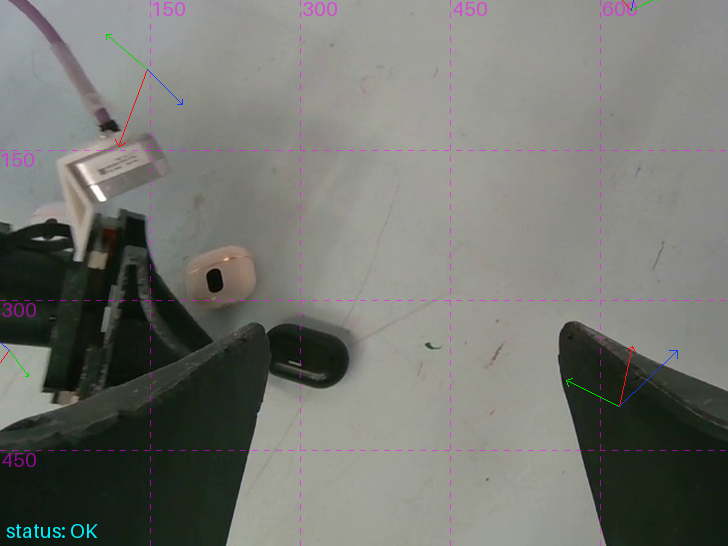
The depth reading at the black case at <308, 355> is 35cm.
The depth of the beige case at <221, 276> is 38cm.
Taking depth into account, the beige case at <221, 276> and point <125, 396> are 30cm apart.
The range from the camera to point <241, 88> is 47cm.
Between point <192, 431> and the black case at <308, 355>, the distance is 25cm.
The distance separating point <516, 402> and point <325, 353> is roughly 14cm.
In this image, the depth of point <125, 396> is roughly 10cm.
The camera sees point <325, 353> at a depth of 35cm.
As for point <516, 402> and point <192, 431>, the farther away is point <516, 402>.
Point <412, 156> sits 41cm from the camera.
